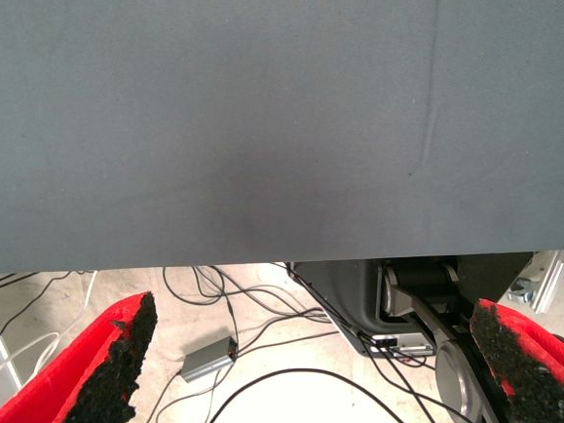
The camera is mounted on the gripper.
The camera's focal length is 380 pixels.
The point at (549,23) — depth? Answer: I'd say 0.23 m.
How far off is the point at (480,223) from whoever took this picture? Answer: Roughly 0.28 m.
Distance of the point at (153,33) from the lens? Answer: Close to 0.23 m.
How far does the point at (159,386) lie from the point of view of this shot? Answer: It's about 1.59 m away.
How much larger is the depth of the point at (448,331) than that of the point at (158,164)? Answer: It's 0.40 m farther away.
